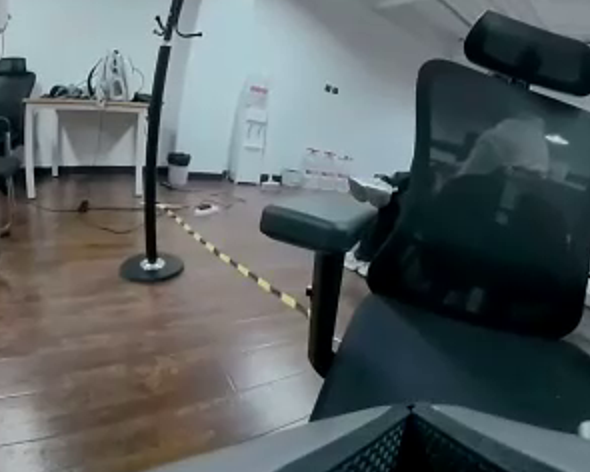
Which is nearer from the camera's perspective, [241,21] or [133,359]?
[133,359]

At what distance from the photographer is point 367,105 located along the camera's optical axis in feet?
13.560

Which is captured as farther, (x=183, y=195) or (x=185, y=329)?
(x=183, y=195)

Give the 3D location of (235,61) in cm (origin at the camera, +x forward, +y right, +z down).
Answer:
(322.6, -73.7, -188.1)

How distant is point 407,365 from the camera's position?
338 millimetres

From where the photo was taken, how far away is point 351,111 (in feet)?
13.365

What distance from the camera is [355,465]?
70 mm

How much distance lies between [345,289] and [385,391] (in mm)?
1246

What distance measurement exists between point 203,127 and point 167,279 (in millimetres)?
2379

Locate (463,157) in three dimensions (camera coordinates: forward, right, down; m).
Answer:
(0.552, 0.337, -0.174)

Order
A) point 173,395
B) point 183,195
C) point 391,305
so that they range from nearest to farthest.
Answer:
1. point 391,305
2. point 173,395
3. point 183,195

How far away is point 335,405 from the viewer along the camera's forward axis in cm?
26.3

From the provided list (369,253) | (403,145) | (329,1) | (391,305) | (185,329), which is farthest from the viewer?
(403,145)

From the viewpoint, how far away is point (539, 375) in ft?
1.074

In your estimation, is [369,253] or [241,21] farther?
[241,21]

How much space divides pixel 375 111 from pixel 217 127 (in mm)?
2237

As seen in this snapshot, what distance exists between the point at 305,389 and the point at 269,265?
898 mm

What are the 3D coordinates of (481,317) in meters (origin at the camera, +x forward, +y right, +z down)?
(0.528, 0.377, 0.170)

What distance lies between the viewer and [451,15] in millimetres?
3415

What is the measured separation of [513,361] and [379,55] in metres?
4.606

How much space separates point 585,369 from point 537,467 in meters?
0.545

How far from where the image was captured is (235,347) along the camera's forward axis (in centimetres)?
103.3

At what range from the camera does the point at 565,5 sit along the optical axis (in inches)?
68.46
